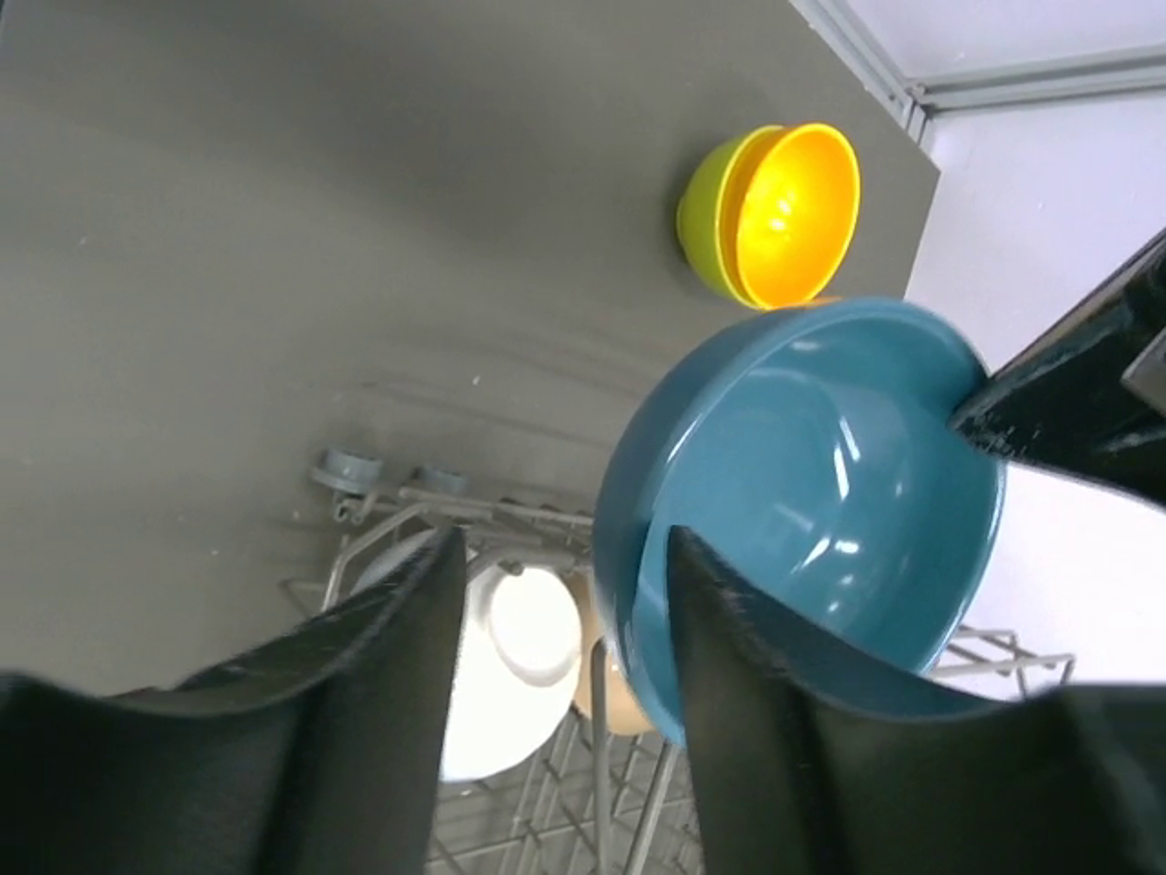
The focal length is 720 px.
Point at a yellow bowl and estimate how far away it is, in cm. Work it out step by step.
Position in the image: (702, 214)
Edges: (710, 286), (732, 140)
Size in pixels = √((732 - 710)² + (286 - 140)²) = 148 px
Real size ≈ 8.7 cm
Distance = focal length × real size / size in pixels = 720 × 8.7 / 148 = 42.3 cm
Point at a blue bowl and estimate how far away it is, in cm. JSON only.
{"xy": [795, 442], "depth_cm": 20.2}
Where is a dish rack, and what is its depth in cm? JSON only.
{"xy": [565, 802], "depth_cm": 52.6}
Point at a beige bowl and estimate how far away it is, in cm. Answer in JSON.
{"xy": [625, 720], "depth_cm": 39.6}
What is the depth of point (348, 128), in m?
0.326
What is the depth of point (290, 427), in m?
0.340
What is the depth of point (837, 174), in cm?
45.0
